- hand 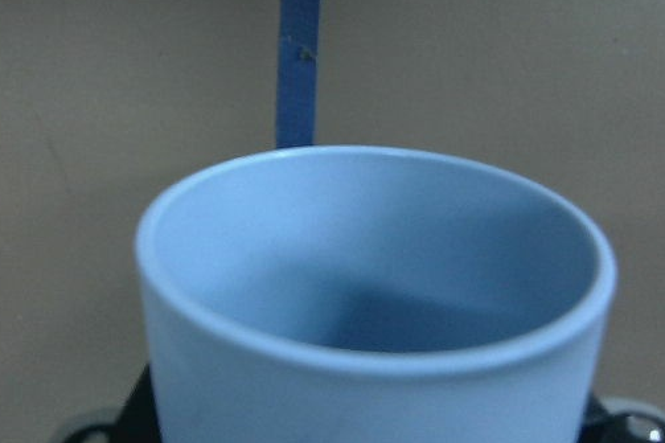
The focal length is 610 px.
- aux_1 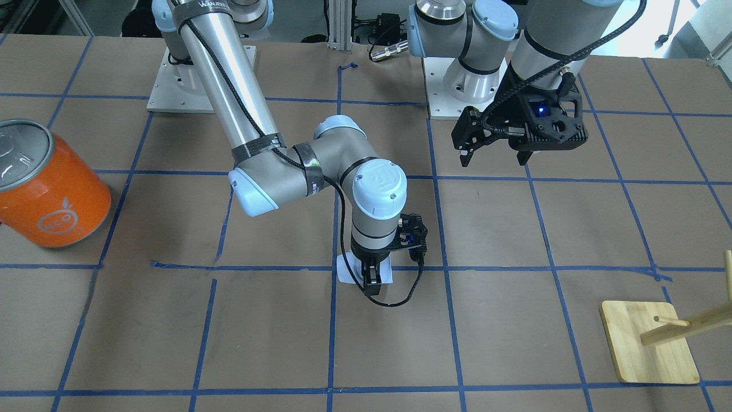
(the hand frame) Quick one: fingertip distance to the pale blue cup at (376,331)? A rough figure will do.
1 cm.
